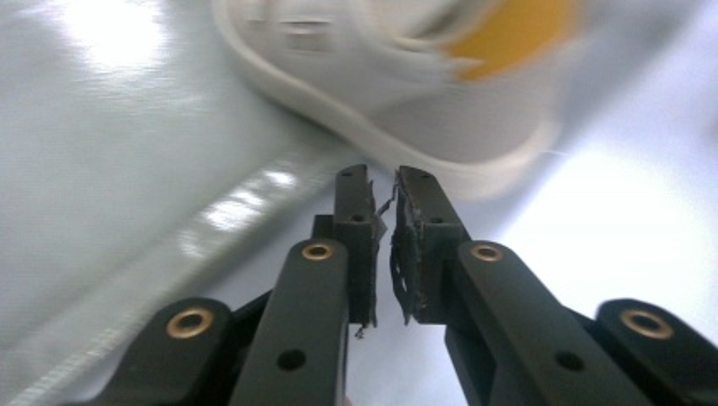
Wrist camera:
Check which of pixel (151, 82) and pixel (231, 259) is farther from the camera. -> pixel (151, 82)
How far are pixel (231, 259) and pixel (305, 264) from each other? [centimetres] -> 7.3
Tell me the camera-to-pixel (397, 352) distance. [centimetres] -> 12.5
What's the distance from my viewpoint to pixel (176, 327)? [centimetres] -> 6.0
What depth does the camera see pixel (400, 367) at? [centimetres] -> 12.3
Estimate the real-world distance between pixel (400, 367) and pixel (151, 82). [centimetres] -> 16.0
